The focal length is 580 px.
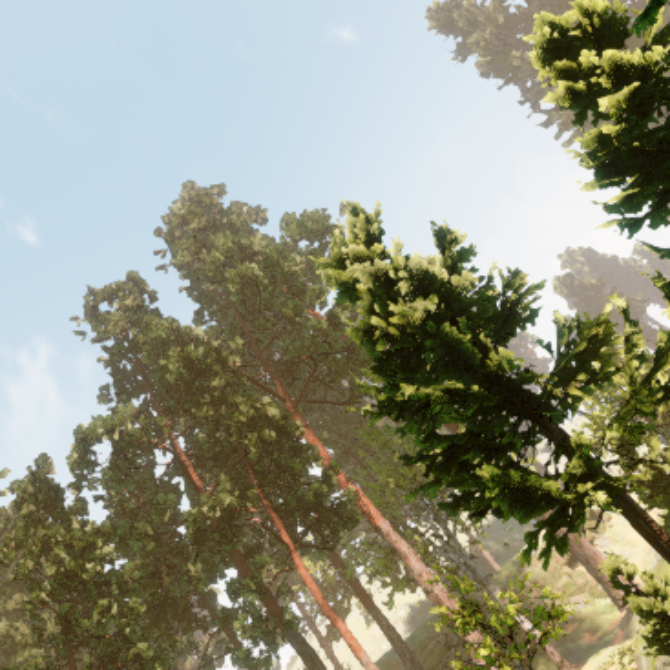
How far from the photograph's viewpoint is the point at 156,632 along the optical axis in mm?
34775

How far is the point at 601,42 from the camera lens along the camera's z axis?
1008cm

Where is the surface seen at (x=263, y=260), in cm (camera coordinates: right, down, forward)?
(-548, -573, 4305)

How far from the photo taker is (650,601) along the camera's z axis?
18.4 metres

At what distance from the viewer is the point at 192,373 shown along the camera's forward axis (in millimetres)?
37798

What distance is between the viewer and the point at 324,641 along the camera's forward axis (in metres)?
65.0

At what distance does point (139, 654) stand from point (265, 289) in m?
25.5

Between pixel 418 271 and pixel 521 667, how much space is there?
42.7ft

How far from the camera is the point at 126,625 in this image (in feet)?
87.2

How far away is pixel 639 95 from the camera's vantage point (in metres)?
9.07

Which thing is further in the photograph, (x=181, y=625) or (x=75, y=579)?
(x=181, y=625)

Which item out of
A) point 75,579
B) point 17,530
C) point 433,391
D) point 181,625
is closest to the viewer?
point 433,391

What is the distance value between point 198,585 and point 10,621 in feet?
79.4

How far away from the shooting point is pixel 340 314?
42.5 m

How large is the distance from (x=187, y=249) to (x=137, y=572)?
88.5 feet

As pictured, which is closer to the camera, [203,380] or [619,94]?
[619,94]

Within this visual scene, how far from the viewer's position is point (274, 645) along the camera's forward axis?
30165mm

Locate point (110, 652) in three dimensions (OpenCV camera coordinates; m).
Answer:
(-10.80, 14.77, 28.57)

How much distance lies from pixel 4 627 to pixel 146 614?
17.8 meters

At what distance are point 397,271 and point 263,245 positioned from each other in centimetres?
3218

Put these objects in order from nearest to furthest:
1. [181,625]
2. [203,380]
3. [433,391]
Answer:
[433,391] < [181,625] < [203,380]

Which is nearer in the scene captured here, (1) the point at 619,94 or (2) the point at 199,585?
(1) the point at 619,94

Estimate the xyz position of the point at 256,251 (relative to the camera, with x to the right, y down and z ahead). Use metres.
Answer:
(-6.15, -6.54, 43.81)
